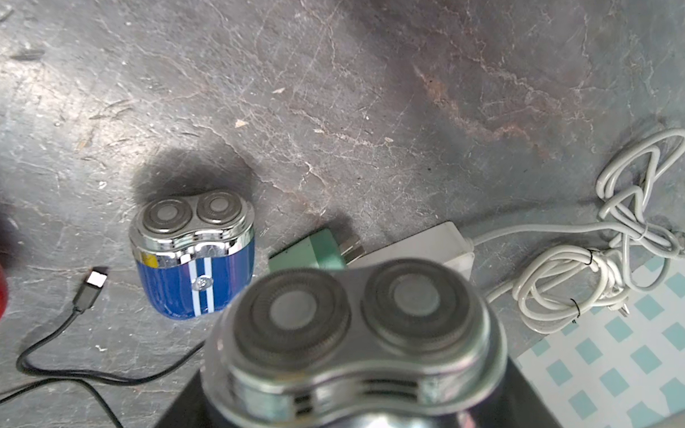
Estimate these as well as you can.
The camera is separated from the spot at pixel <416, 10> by seventeen centimetres.
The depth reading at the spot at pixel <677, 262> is sixty-five centimetres.
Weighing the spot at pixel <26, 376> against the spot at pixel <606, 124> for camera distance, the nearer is the spot at pixel <26, 376>.
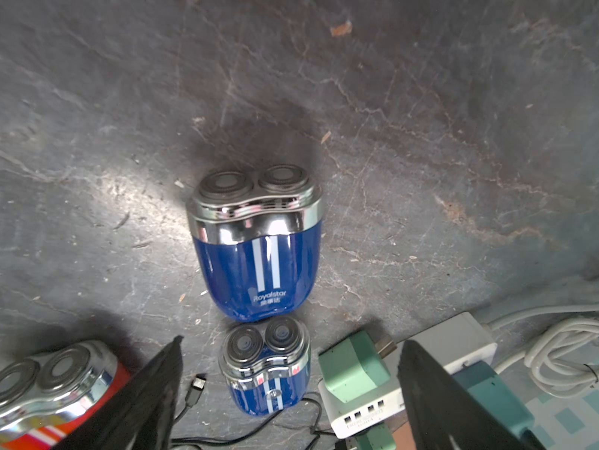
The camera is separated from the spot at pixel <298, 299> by twelve centimetres.
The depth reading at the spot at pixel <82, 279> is twelve centimetres.
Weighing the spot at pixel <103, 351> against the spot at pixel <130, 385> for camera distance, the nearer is the spot at pixel <130, 385>.
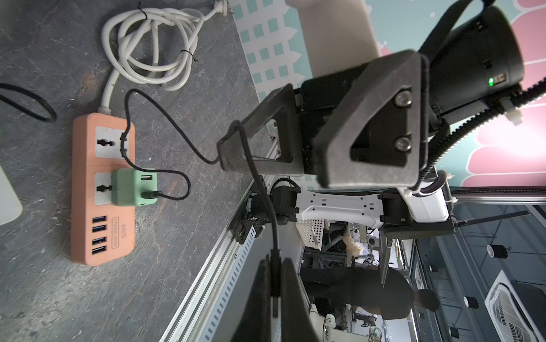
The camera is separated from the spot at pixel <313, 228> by ninety-eight centimetres.
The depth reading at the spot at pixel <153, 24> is thirty centimetres.
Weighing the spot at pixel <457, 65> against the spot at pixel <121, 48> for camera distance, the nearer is the spot at pixel <457, 65>.
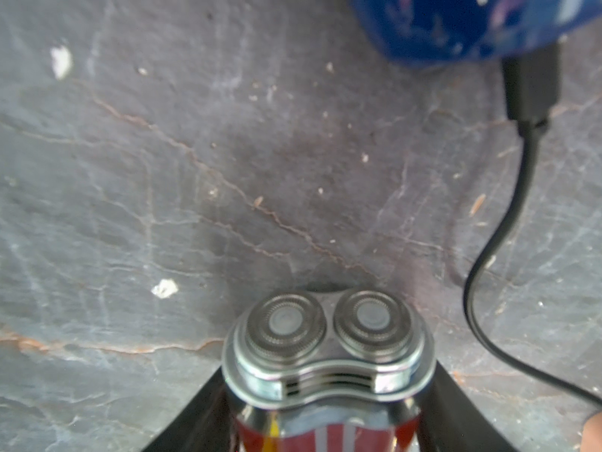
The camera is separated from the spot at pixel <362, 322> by six centimetres.
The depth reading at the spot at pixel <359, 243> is eight centimetres.
